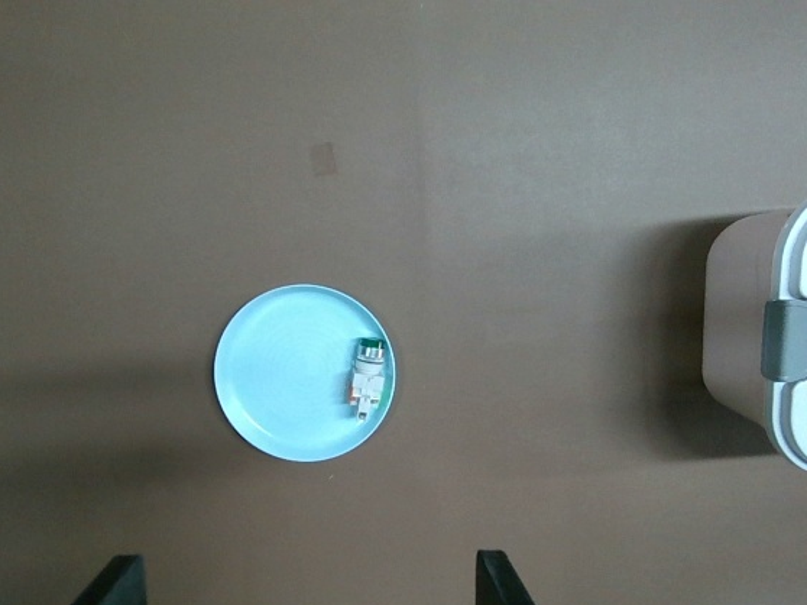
In the wrist view, how should the gripper be shifted to sit in line with the box seen at (x=764, y=340) in m? A rough figure will do.
=> right 0.34 m, up 0.05 m
How far ahead, along the approach direction, is the box seen at (x=764, y=340) from the gripper fingers in m? A rough figure will do.
=> 0.28 m
